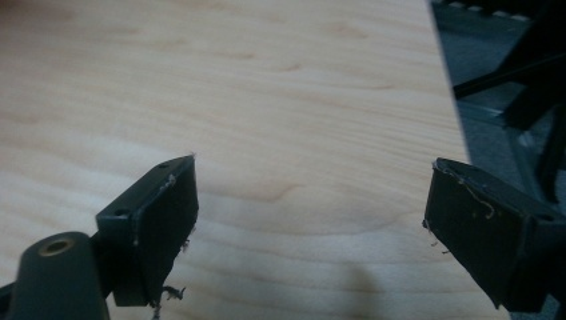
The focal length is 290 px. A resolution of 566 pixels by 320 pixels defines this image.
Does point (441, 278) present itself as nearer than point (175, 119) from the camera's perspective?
Yes

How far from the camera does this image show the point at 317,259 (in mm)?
118

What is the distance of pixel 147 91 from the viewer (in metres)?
0.167

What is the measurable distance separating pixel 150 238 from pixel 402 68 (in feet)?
0.693

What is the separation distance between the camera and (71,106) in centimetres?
15.4

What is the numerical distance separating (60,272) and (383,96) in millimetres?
187

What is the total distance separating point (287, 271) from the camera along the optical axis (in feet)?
0.374

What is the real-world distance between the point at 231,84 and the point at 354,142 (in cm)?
8.2

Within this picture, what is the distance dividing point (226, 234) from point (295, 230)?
2.9cm

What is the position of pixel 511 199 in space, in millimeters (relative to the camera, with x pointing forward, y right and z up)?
(68, 55, -9)

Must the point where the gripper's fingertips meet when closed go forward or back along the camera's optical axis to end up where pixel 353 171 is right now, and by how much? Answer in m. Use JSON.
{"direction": "forward", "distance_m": 0.037}

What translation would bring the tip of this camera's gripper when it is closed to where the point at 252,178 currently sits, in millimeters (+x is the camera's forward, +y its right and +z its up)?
(27, -23, -2)

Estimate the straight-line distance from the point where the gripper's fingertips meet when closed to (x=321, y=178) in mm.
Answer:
33

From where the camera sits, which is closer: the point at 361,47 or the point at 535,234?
the point at 535,234

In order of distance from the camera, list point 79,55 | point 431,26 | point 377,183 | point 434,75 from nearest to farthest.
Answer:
1. point 377,183
2. point 79,55
3. point 434,75
4. point 431,26

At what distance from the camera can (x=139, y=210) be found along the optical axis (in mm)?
64

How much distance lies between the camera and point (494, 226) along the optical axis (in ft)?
0.227

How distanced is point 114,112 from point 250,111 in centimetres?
7.3

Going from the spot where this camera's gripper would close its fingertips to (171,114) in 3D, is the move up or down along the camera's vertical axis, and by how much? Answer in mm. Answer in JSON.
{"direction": "up", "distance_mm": 32}

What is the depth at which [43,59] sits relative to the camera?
0.174 metres

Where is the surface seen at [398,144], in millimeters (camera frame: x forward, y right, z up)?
(166, 66, 9)

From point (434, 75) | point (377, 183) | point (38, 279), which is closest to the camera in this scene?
point (38, 279)

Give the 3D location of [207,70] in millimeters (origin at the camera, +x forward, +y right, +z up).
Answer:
(186, -48, 58)

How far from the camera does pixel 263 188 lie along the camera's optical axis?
136 millimetres

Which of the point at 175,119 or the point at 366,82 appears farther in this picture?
the point at 366,82

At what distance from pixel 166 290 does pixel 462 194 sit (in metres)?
0.102

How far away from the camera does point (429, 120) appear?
0.183 m
